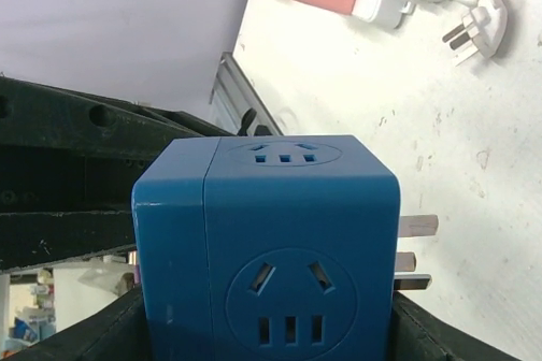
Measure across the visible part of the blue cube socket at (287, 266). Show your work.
True size ~ 5.7 cm
Opposite edges: (140, 268), (393, 266)
Size in the image = sqrt((393 - 140)**2 + (268 - 266)**2) = 253 px
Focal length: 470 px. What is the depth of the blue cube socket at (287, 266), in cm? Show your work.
Depth = focal length * true size / size in the image = 470 * 5.7 / 253 = 10.6 cm
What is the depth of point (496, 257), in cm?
31.1
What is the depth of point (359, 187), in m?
0.103
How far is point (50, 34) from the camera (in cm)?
61.9
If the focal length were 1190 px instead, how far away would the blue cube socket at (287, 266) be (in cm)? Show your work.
Depth = focal length * true size / size in the image = 1190 * 5.7 / 253 = 26.8 cm
